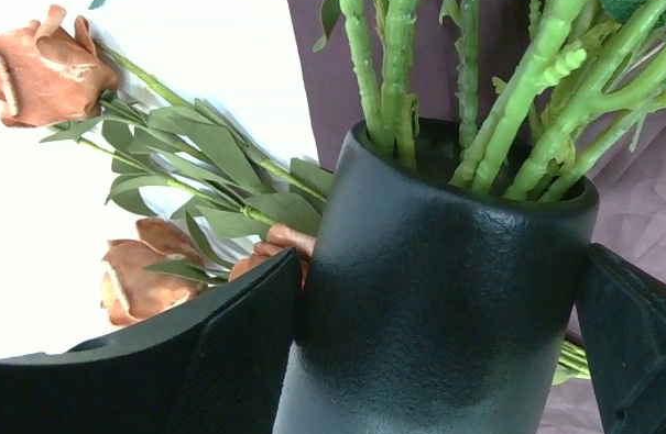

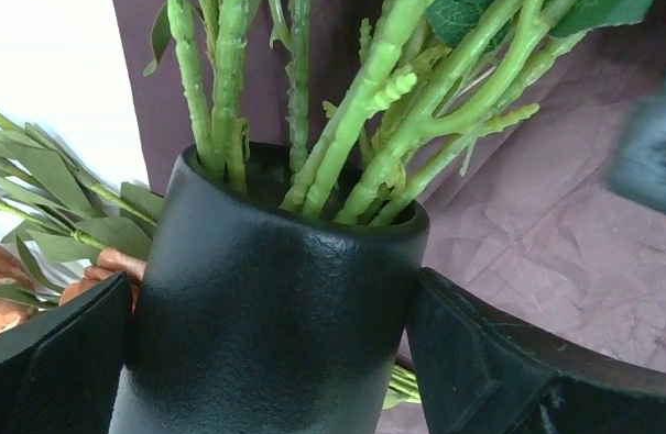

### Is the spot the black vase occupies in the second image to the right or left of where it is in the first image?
Left

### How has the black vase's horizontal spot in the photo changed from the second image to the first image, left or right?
Right

